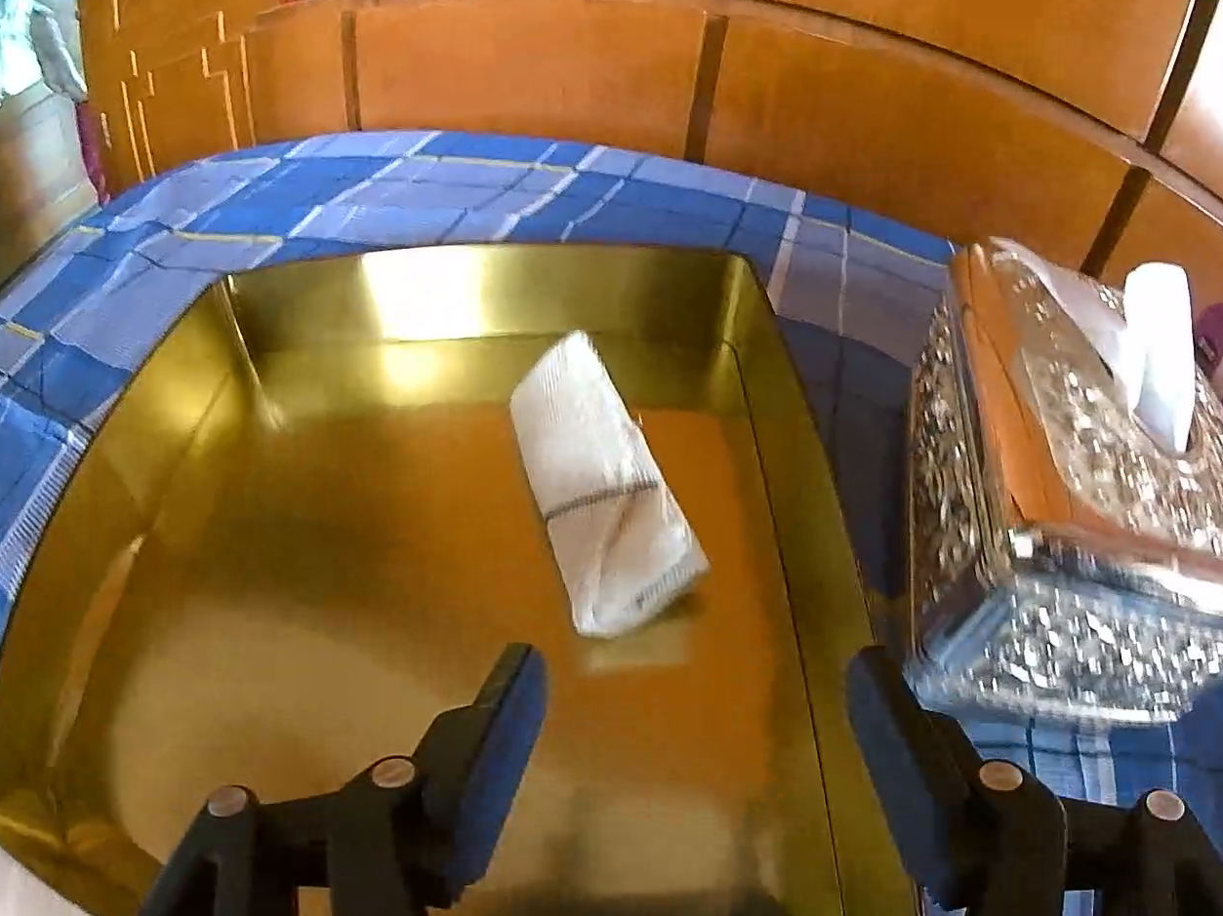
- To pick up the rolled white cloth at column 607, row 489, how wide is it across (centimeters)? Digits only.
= 4.3
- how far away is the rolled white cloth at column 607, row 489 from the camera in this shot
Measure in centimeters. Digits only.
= 19.6
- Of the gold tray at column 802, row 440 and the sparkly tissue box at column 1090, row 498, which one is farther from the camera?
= gold tray
